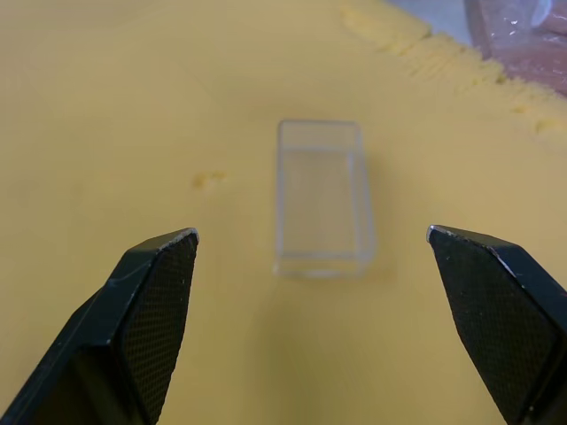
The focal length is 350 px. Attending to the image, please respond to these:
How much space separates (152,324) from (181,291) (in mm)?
19

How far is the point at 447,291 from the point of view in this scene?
95 mm

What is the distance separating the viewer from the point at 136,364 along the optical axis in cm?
6.2

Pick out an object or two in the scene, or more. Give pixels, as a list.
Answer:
- clear cover [321,196]

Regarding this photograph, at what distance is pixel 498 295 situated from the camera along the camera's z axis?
2.75 inches

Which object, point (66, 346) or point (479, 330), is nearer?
point (66, 346)

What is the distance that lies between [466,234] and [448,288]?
0.054 feet

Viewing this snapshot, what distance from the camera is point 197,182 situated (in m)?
0.14

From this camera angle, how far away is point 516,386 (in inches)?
2.57

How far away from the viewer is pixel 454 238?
0.289 ft

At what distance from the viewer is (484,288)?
7.5cm

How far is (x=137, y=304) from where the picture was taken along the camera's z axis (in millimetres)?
63

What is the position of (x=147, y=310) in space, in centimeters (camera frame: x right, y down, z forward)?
(-2.6, 1.9, 6.6)

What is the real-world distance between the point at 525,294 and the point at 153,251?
73 mm

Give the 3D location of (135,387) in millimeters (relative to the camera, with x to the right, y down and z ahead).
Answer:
(-26, 32, 61)

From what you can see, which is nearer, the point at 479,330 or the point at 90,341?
the point at 90,341
